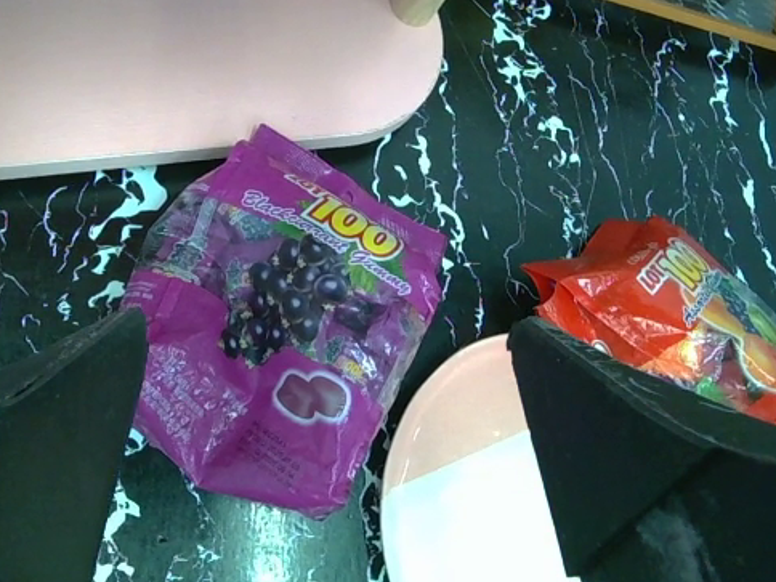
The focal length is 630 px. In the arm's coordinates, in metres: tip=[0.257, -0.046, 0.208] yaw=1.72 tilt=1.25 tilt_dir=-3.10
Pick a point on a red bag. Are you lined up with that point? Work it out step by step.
Red bag: at (643, 294)
Where the gripper would land if lowered straight down: (230, 398)
Gap right in the image ≈ 0.227 m
Gap up in the image ≈ 0.066 m
Image right, in the arm's axes = (cos(yaw), sin(yaw)) = (cos(1.72), sin(1.72)) = (-0.149, 0.989)
Image up, in the arm's axes = (-sin(yaw), cos(yaw)) = (-0.989, -0.149)
Move = gap right · image right + gap up · image up = 0.227 · (-0.149, 0.989) + 0.066 · (-0.989, -0.149) = (-0.099, 0.215) m
Goal = tip + move = (0.257, -0.046) + (-0.099, 0.215) = (0.158, 0.169) m
Distance to move = √((-0.099)² + 0.215²) = 0.237 m
Lined up (within 0.02 m)? 0.237 ≥ 0.02, so no
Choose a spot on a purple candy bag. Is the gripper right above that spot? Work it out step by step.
Purple candy bag: at (286, 292)
Where the gripper would land if lowered straight down: (230, 398)
Gap right in the image ≈ 0.020 m
Gap up in the image ≈ 0.048 m
Image right, in the arm's axes = (cos(yaw), sin(yaw)) = (cos(1.72), sin(1.72)) = (-0.149, 0.989)
Image up, in the arm's axes = (-sin(yaw), cos(yaw)) = (-0.989, -0.149)
Move = gap right · image right + gap up · image up = 0.020 · (-0.149, 0.989) + 0.048 · (-0.989, -0.149) = (-0.050, 0.013) m
Goal = tip + move = (0.257, -0.046) + (-0.050, 0.013) = (0.207, -0.033) m
Distance to move = √((-0.050)² + 0.013²) = 0.052 m
Lined up (within 0.02 m)? 0.052 ≥ 0.02, so no
